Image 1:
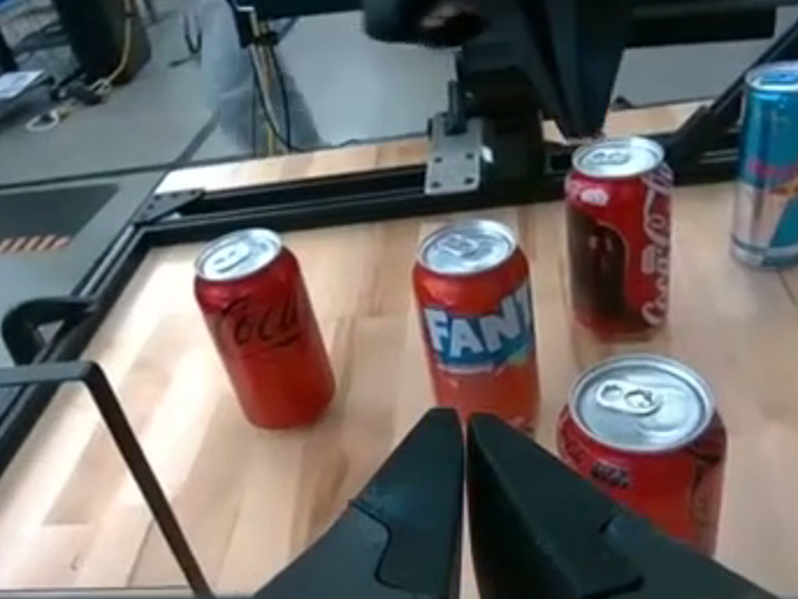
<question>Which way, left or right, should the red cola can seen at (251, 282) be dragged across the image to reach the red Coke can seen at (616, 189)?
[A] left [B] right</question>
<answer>B</answer>
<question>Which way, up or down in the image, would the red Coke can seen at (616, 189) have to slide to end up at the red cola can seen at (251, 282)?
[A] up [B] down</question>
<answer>B</answer>
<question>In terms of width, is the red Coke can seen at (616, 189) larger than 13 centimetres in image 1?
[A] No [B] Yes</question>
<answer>A</answer>
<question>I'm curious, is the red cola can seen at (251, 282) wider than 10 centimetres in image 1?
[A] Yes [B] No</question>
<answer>B</answer>
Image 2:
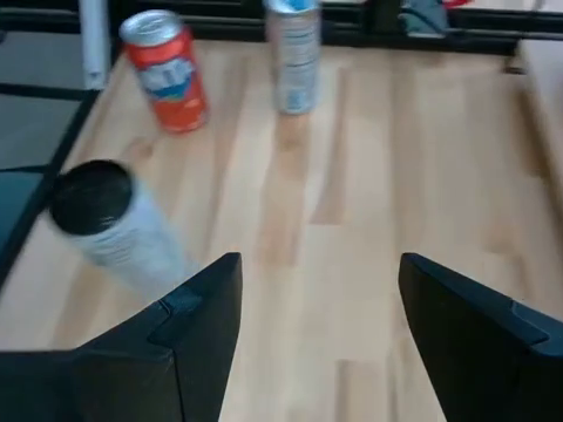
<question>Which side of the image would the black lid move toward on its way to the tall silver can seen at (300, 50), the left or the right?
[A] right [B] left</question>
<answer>A</answer>
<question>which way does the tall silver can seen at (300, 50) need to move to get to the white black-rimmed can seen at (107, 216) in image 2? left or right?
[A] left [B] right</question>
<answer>A</answer>
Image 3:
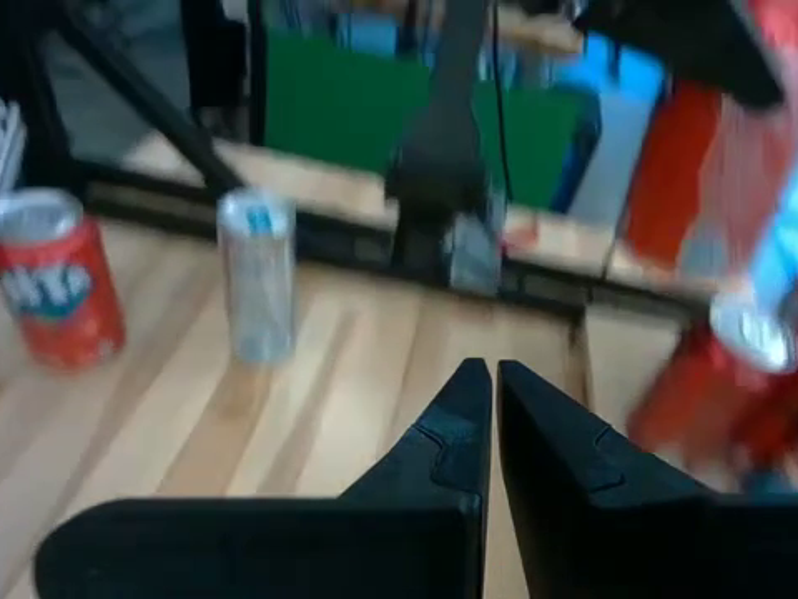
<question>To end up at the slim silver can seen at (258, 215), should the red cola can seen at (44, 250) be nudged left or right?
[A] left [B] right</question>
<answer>B</answer>
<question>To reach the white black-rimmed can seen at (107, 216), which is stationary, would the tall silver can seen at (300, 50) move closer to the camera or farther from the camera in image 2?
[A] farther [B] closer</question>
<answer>B</answer>
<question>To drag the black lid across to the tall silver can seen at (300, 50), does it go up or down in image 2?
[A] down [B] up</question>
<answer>B</answer>
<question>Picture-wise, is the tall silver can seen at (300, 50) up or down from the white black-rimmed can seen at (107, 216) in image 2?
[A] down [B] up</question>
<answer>B</answer>
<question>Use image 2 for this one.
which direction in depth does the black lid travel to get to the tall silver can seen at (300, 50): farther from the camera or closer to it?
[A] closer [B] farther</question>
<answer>B</answer>
